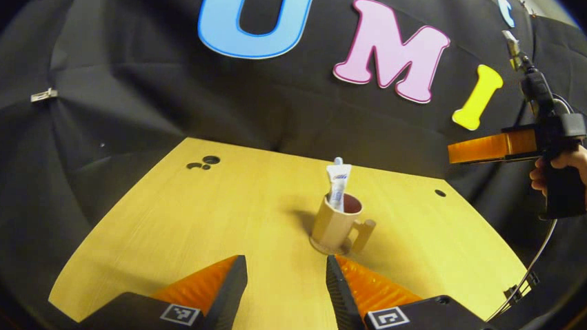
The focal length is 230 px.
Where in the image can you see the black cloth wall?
(140,94)

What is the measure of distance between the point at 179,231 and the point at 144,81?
0.527 meters

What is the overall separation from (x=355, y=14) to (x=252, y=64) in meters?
0.346

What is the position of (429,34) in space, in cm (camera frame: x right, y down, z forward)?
(42.8, -46.4, 47.6)

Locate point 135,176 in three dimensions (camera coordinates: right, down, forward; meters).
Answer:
(-0.538, 0.044, 0.614)

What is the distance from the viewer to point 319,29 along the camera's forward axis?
1.649 feet

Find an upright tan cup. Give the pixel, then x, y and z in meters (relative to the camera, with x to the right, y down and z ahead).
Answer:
(333,231), at (0.073, 0.136, 0.379)

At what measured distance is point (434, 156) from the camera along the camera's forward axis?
29.00 inches

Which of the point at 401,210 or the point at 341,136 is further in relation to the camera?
the point at 341,136

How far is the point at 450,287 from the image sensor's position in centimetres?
31.8

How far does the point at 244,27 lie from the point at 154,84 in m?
0.337

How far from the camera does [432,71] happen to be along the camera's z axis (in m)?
0.551

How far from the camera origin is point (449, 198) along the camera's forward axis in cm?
71.3

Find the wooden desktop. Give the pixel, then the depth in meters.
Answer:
(209, 218), 0.414 meters

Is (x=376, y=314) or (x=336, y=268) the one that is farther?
(x=336, y=268)

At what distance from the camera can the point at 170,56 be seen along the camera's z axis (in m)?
0.510

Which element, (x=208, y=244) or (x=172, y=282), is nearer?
(x=172, y=282)

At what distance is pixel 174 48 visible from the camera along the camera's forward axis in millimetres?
497

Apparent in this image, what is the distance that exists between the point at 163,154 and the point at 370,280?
76.4 centimetres

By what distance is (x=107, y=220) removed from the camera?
0.313m
